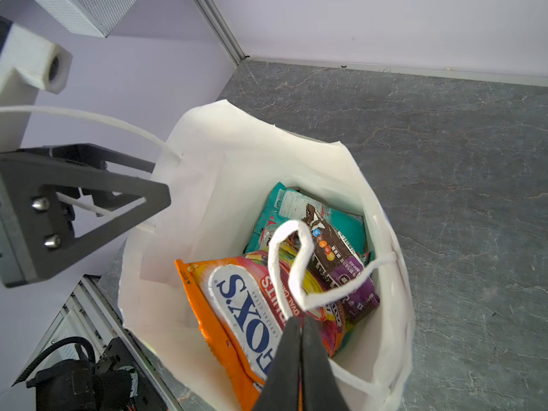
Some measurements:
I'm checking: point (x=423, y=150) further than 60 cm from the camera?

nope

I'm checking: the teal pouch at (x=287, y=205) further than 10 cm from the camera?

yep

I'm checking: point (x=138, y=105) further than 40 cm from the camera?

yep

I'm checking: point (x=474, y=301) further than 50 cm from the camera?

nope

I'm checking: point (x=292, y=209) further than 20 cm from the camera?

yep

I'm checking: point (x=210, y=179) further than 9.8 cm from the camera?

yep

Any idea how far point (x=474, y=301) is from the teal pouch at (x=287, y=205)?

about 27.3 cm

